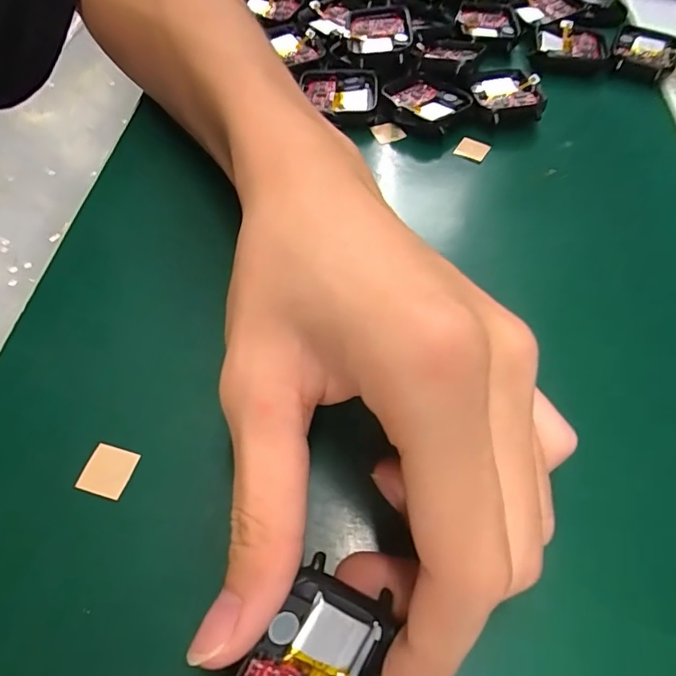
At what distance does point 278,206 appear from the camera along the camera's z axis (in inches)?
5.33

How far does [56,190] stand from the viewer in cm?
127.6

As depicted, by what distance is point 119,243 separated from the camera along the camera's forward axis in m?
0.20

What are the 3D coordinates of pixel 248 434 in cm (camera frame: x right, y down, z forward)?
(-2.2, 2.4, 11.4)

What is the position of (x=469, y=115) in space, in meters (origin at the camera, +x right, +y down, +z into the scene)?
(0.070, -0.117, 0.241)

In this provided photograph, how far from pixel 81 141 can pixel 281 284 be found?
156.0 centimetres

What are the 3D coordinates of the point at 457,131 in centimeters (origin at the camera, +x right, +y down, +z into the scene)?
(6.3, -10.9, 24.1)

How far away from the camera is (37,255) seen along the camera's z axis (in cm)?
114.7

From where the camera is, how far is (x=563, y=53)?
274mm

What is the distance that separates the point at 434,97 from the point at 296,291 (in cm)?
19.0

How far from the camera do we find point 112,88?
150.0cm

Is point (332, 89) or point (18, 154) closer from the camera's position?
point (332, 89)

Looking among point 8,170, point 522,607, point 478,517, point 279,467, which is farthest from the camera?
point 8,170

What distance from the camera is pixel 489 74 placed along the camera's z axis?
0.26 m

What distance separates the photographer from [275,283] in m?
0.12

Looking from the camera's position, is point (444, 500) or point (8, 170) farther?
point (8, 170)

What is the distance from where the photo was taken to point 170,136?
23.0 cm

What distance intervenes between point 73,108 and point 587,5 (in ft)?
5.25

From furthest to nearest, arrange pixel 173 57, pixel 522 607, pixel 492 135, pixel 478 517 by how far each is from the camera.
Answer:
pixel 522 607, pixel 492 135, pixel 173 57, pixel 478 517

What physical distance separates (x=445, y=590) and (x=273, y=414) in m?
0.06

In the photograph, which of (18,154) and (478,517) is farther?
(18,154)

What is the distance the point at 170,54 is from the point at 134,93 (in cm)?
149.4

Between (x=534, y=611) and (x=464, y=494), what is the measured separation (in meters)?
0.36
